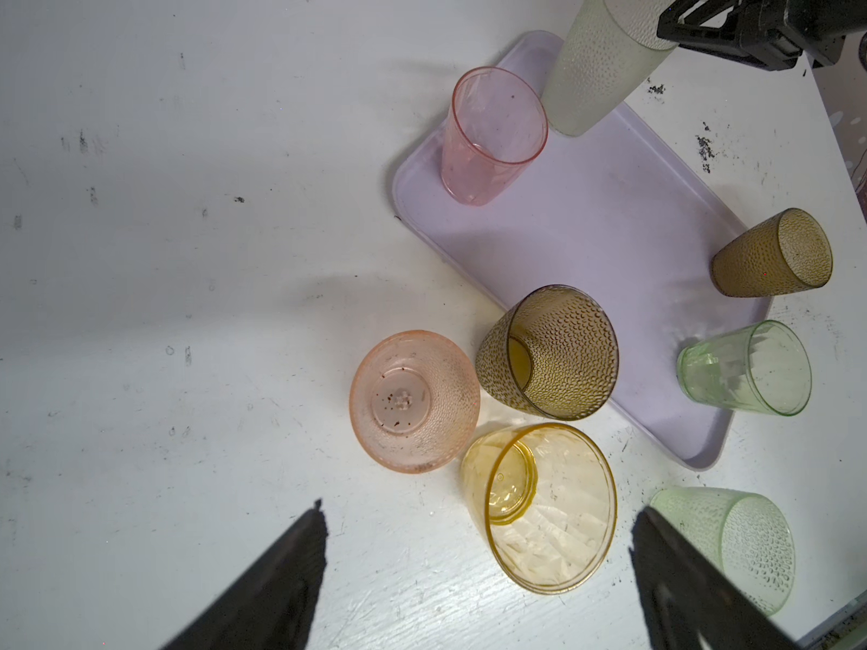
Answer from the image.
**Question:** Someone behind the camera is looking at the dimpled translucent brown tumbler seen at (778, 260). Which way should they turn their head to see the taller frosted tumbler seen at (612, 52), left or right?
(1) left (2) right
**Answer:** 1

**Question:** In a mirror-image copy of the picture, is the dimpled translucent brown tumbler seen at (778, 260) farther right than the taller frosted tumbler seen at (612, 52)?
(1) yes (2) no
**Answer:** 2

